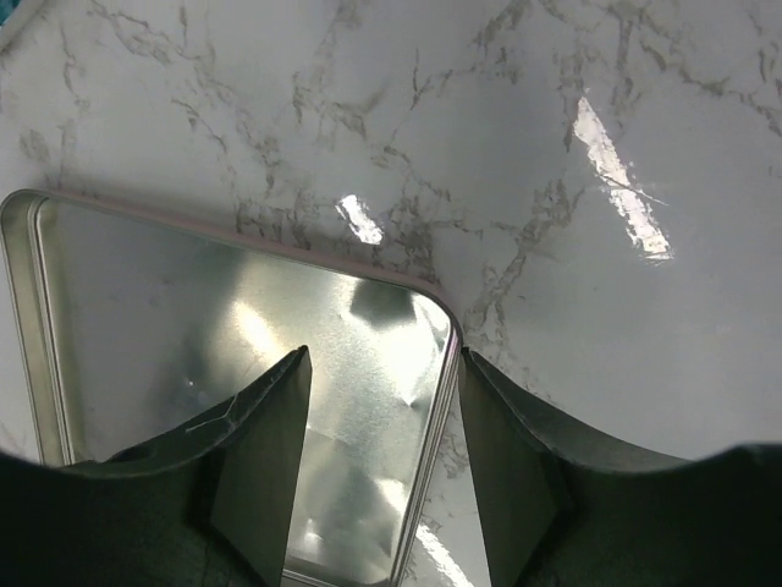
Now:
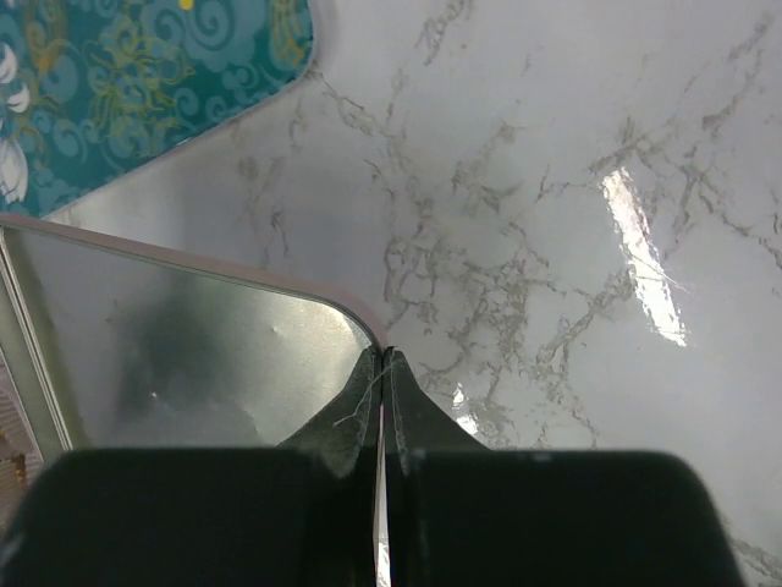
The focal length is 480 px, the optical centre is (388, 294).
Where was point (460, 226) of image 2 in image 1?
[320, 168]
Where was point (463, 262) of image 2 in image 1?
[338, 216]
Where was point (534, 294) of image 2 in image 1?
[441, 241]
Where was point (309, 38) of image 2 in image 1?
out of view
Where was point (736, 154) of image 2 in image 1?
out of view
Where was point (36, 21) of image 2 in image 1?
out of view
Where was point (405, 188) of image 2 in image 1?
[235, 130]
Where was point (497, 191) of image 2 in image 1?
[357, 105]
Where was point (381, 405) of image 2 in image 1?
on the gripper
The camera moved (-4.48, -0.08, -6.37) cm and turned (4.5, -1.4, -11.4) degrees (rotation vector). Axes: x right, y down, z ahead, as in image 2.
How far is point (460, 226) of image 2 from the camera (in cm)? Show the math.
Match in image 1: (320, 168)
Lens distortion: small
Corrected for the turn = (320, 168) rotated by (-4.5, 1.4, 11.4) degrees = (355, 198)
Parallax in x = 355 - 460 = -105 px
Pixels from centre = 355 - 388 = -33 px
Depth = (focal length · move right - pixels from centre · move ahead) / parallax = (480 · (-4.48) - (-33) · (-6.37)) / (-105) = (-2150.4 - 210.21) / (-105) = -2360.61 / (-105) = 22.5 cm
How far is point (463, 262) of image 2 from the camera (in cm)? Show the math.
Match in image 1: (338, 216)
Lens distortion: small
Corrected for the turn = (338, 216) rotated by (-4.5, 1.4, 11.4) degrees = (363, 247)
Parallax in x = 363 - 463 = -100 px
Pixels from centre = 363 - 388 = -25 px
Depth = (focal length · move right - pixels from centre · move ahead) / parallax = (480 · (-4.48) - (-25) · (-6.37)) / (-100) = (-2150.4 - 159.25) / (-100) = -2309.65 / (-100) = 23.1 cm
